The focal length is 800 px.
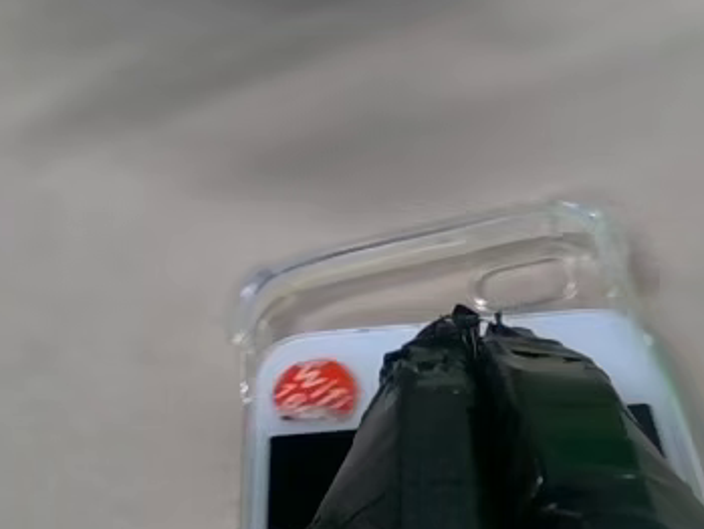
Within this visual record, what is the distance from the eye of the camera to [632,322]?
0.351 ft

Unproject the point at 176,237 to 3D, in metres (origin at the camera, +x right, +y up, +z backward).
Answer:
(-0.029, 0.004, -0.134)

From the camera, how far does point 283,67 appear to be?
151mm

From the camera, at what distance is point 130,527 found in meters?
0.107

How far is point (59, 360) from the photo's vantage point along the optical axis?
124 mm

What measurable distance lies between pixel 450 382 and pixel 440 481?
0.017 metres

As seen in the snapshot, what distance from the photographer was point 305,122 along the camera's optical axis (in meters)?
0.142

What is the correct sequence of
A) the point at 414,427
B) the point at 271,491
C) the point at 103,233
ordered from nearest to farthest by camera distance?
1. the point at 414,427
2. the point at 271,491
3. the point at 103,233

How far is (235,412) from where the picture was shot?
0.115 metres

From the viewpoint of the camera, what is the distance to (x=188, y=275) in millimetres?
129

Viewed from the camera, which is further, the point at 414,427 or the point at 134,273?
the point at 134,273

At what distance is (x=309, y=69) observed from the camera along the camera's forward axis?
149 mm

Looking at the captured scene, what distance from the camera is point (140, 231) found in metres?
0.136

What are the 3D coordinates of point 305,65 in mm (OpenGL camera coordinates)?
(-8, 37, -150)

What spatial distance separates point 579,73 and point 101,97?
0.089 metres

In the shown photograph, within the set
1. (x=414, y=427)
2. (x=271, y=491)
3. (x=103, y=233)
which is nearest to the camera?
(x=414, y=427)

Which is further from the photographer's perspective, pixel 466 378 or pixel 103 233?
pixel 103 233

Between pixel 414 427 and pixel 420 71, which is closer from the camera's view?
pixel 414 427

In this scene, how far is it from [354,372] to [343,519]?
47 millimetres

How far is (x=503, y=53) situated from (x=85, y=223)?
0.079m

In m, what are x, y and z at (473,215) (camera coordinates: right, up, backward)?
(0.019, 0.008, -0.125)

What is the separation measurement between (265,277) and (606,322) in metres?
0.052

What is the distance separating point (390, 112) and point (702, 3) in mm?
59
